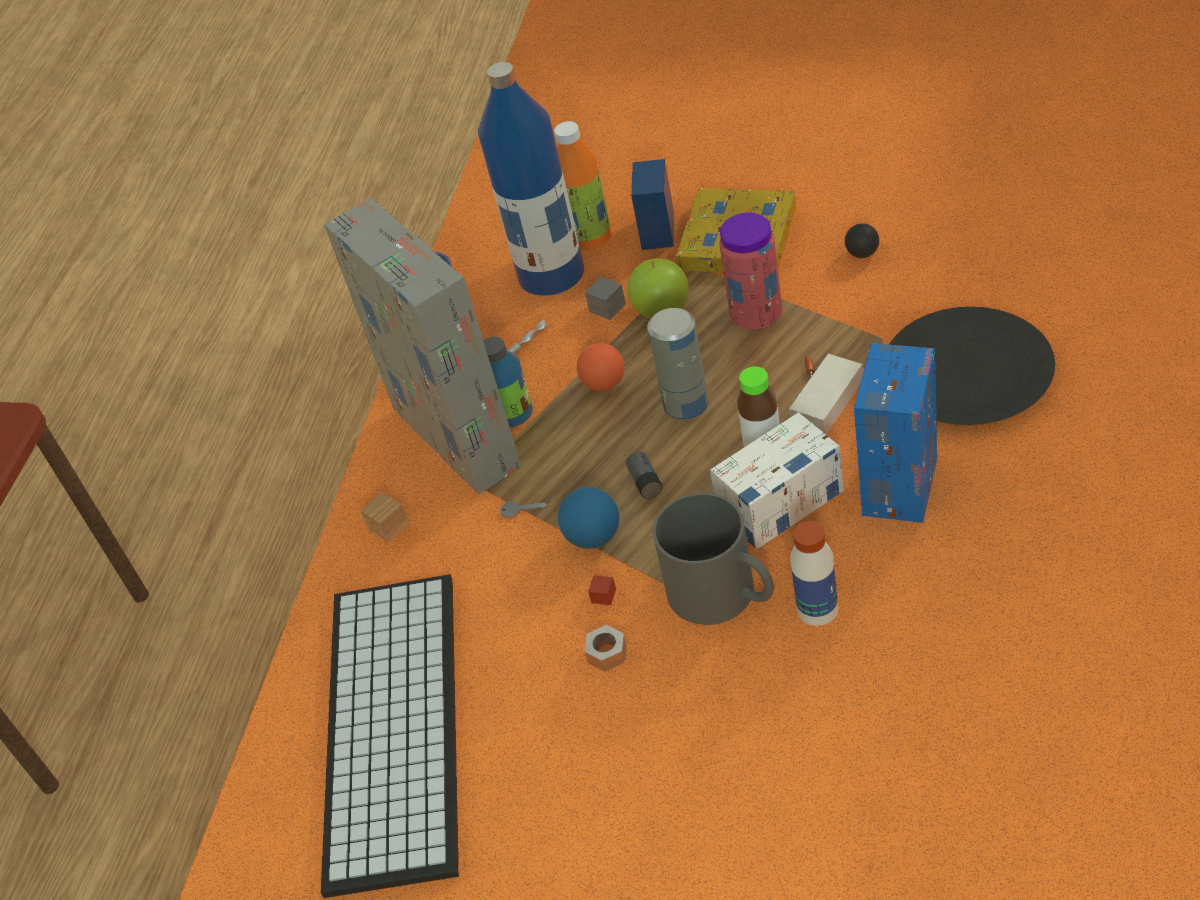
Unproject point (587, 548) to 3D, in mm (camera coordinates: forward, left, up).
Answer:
(1714, 13, -106)

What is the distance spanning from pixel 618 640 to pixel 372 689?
10.19 inches

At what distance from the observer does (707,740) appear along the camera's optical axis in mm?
1546

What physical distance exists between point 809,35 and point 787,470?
0.920 metres

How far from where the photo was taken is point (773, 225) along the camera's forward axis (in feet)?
6.603

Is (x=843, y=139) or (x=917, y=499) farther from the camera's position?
(x=843, y=139)

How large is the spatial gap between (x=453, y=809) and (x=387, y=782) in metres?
0.077

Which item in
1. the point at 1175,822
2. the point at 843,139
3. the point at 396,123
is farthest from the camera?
the point at 396,123

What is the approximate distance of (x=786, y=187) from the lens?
2.100m

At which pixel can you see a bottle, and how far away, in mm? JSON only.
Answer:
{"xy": [756, 405], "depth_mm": 1710}

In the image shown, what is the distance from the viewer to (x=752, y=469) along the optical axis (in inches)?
65.88

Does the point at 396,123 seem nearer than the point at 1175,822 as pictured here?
No

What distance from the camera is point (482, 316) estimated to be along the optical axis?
202.7cm

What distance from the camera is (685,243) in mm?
2018

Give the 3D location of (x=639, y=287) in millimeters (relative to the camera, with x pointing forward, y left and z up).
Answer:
(1923, -48, 196)

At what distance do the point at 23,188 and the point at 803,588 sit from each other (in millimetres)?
2742

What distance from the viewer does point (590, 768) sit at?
154.7 cm

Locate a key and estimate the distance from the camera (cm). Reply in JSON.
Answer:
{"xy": [515, 508], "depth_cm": 178.8}

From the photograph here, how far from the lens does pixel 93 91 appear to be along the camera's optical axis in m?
3.958
